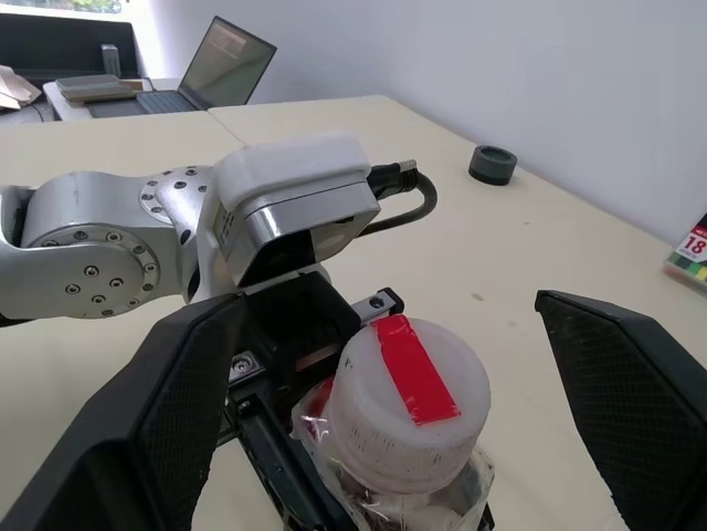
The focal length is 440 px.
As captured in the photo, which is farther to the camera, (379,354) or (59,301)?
(59,301)

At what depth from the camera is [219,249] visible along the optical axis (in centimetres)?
14.2

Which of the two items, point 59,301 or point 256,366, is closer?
point 256,366

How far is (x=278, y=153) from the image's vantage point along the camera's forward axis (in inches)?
4.68

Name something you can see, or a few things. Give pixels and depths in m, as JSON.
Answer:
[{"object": "whitish cap", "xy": [412, 402], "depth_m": 0.099}]

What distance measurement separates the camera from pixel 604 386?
0.08 metres

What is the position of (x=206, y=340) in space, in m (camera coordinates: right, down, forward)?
(-0.025, 0.013, 0.078)

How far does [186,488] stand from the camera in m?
0.07

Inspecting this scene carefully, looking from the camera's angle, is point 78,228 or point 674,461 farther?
point 78,228

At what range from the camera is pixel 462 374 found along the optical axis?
0.10 m

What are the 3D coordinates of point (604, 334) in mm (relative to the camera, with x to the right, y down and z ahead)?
(47, 12, 79)

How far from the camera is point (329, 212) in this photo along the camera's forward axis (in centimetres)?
12.1

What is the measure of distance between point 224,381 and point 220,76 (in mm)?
1065

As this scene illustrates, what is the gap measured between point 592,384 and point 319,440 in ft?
0.24

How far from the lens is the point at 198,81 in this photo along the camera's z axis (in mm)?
1065

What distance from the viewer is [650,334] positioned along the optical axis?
7.3cm

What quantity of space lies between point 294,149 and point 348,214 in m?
0.02

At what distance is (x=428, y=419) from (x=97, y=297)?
0.16m
